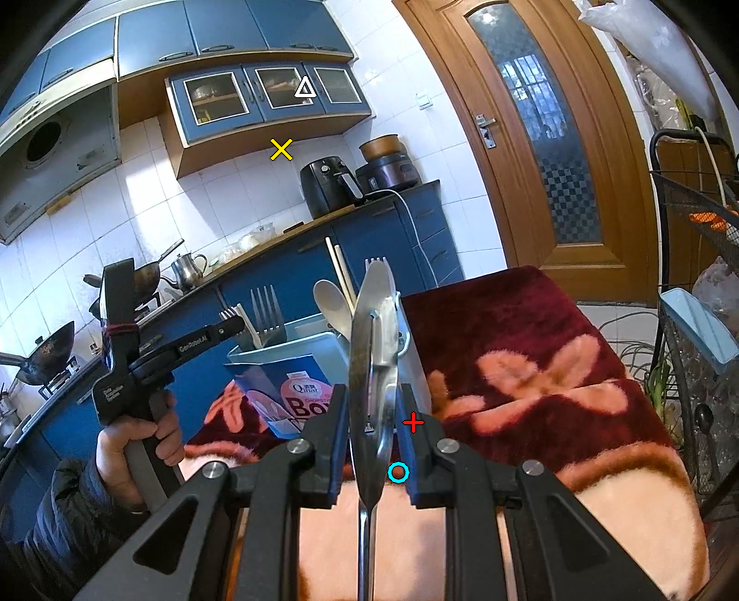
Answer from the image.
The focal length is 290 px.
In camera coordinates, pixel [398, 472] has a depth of 0.208 m.
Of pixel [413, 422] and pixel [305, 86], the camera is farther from pixel [305, 86].
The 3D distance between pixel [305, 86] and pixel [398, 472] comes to 1.593 m.
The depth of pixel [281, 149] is 1.317 m.
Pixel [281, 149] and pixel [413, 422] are 1.655 m apart.
